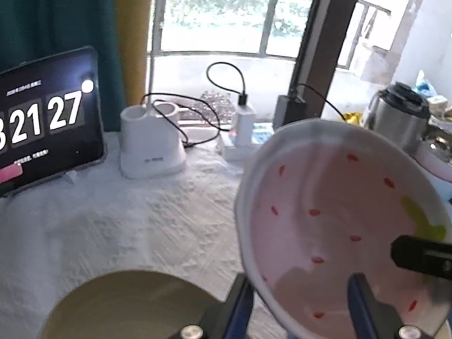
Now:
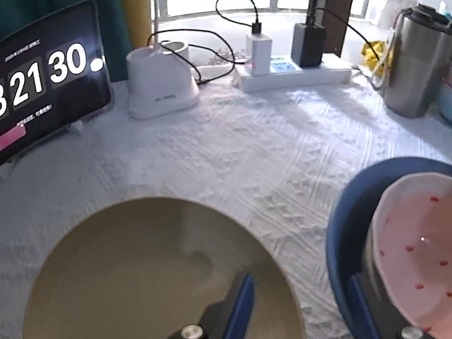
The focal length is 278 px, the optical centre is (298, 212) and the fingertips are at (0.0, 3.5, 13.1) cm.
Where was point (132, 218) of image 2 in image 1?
[128, 285]
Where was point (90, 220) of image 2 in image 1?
[91, 284]
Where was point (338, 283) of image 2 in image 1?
out of view
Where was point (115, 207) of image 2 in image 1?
[112, 274]
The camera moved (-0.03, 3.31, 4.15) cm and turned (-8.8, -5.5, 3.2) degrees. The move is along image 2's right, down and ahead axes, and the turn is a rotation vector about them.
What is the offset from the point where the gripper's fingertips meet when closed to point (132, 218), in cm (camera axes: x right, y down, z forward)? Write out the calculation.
In image 1: (128, 285)
Lens distortion: too large to triangulate
Estimated depth ~ 17.9 cm
Right of the camera ~ -12.2 cm
Down from the camera ~ 0.5 cm
Offset = (right, down, depth) - fingertips = (-12.2, 0.5, 17.9) - (0.0, 3.5, 13.1) = (-12.2, -3.0, 4.8) cm
Between the fingers? no
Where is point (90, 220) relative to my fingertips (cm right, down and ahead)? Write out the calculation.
In image 1: (91, 284)
Lens distortion: too large to triangulate
Estimated depth ~ 16.3 cm
Right of the camera ~ -15.4 cm
Down from the camera ~ 0.6 cm
Offset = (right, down, depth) - fingertips = (-15.4, 0.6, 16.3) - (0.0, 3.5, 13.1) = (-15.4, -2.9, 3.2) cm
Between the fingers? no
